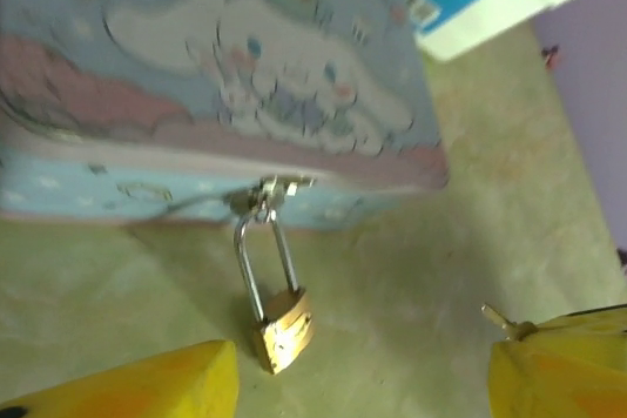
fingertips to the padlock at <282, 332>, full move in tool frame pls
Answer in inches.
1.3 in left, 2.9 in down, 2.7 in forward
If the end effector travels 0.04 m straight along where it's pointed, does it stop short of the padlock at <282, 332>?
yes
